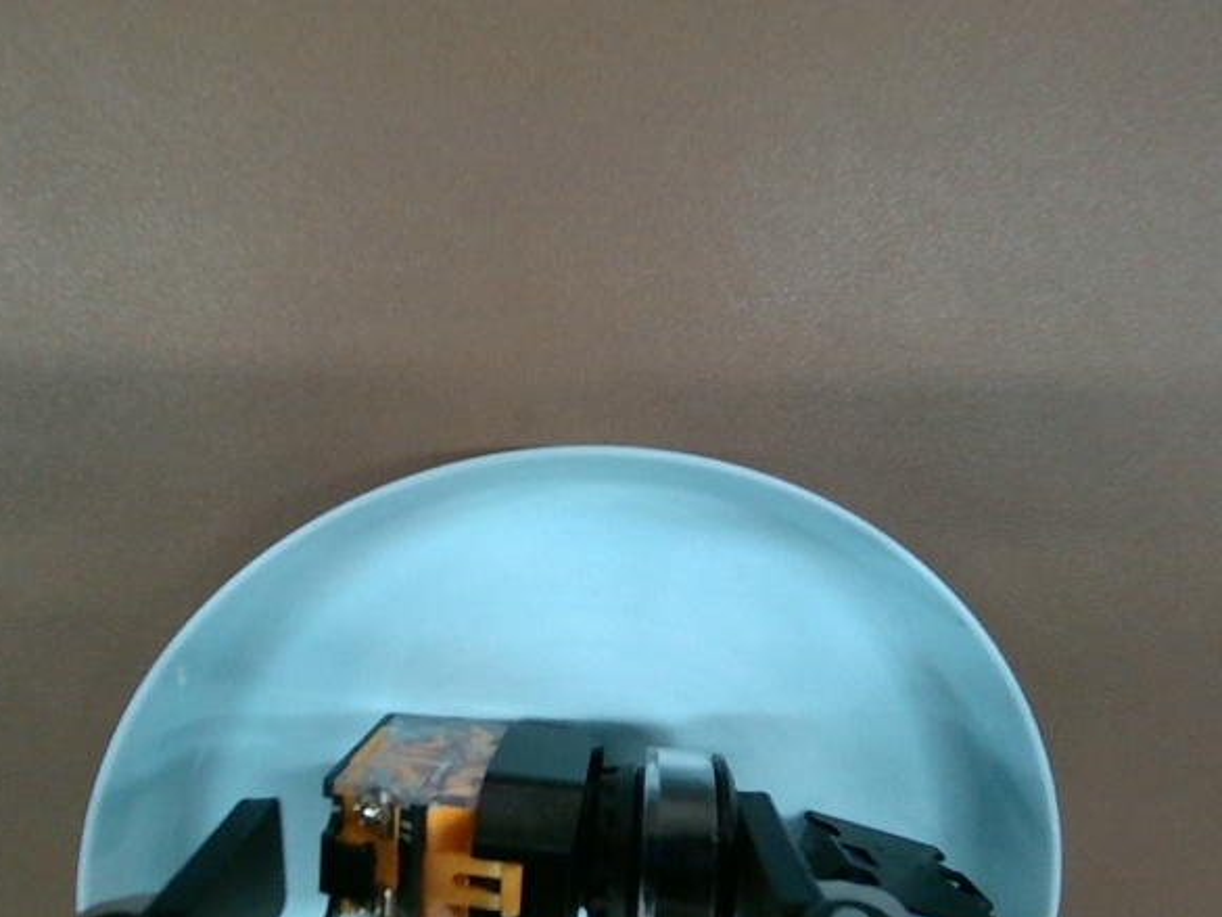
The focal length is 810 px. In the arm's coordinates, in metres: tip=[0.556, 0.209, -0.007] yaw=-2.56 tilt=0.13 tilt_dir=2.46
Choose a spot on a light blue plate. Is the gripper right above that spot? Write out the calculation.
Light blue plate: pixel (686, 596)
Where the gripper would land: (509, 816)
Error right in the image: about 0.036 m
Error up in the image: about 0.046 m
Image right, in the arm's axes = (cos(yaw), sin(yaw)) = (cos(-2.56), sin(-2.56)) = (-0.836, -0.549)
Image up, in the arm's axes = (-sin(yaw), cos(yaw)) = (0.549, -0.836)
Move = error right * image right + error up * image up = 0.036 * (-0.836, -0.549) + 0.046 * (0.549, -0.836) = (-0.005, -0.058) m
Target = tip + move = (0.556, 0.209) + (-0.005, -0.058) = (0.551, 0.151) m
Distance to move = sqrt((-0.005)^2 + (-0.058)^2) = 0.058 m
Lined up (within 0.02 m)? 0.058 >= 0.02, so no
